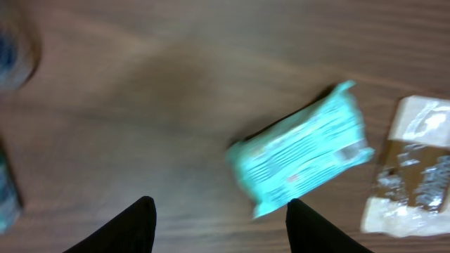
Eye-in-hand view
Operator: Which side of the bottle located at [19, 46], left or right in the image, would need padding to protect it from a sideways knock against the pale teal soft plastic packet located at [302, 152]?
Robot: right
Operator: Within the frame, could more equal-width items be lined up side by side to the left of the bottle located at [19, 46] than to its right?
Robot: no
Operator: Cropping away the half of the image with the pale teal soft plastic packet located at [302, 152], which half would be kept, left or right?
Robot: left
